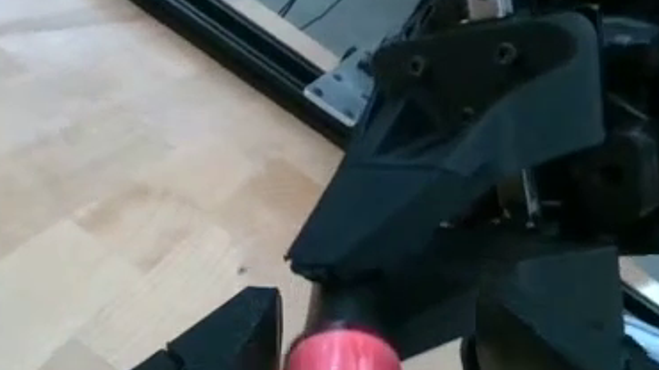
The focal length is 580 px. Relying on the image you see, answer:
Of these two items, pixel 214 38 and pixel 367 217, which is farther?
pixel 214 38

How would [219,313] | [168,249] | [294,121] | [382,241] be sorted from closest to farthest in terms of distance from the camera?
[219,313]
[382,241]
[168,249]
[294,121]

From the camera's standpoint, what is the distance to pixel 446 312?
121 millimetres

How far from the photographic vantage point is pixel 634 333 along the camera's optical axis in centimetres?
40.9

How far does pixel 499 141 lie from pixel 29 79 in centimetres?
31.0

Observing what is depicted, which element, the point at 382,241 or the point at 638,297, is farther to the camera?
the point at 638,297

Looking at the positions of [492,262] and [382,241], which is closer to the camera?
[382,241]

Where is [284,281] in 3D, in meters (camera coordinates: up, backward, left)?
(-0.054, -0.320, 0.025)

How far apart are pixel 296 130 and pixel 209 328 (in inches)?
15.12

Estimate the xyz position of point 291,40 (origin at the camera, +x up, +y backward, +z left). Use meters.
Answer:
(0.145, -0.582, 0.039)

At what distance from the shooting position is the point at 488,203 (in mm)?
158

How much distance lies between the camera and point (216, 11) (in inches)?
20.19

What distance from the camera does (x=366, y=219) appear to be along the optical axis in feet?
0.367

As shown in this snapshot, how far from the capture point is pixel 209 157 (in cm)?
37.3

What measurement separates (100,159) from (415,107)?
0.749ft

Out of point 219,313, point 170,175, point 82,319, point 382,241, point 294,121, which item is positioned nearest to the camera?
point 219,313

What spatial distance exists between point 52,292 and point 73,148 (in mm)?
102

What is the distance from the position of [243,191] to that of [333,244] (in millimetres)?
262

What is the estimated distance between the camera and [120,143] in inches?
13.33

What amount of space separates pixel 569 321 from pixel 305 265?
0.153ft

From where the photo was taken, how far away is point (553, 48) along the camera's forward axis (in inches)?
4.80

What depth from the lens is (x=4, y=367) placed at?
208mm

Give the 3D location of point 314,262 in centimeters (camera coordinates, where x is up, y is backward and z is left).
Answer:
(-1.4, -10.7, 0.3)
